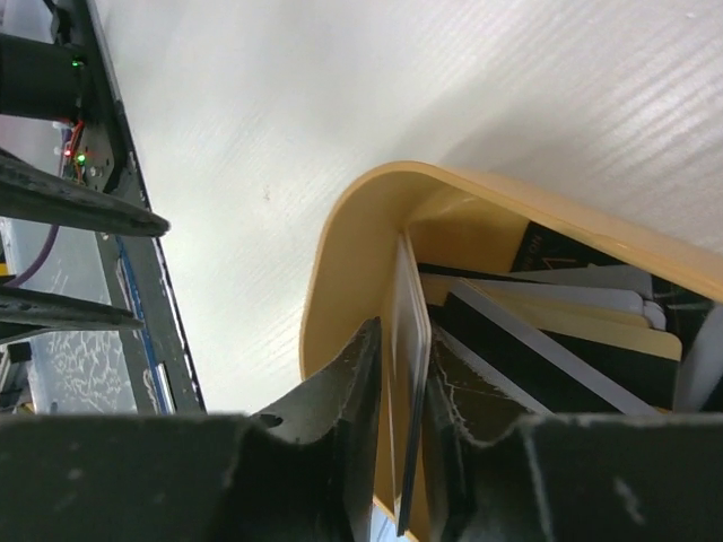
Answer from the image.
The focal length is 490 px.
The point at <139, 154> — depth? 15.3 inches
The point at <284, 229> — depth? 9.9 inches
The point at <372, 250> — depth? 6.7 inches
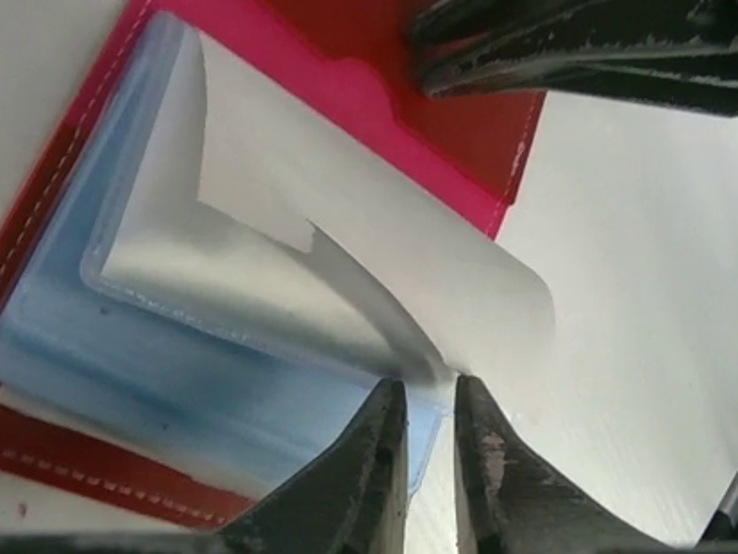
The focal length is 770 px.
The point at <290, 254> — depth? 5.7 inches
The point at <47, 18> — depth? 5.6 inches
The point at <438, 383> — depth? 6.4 inches
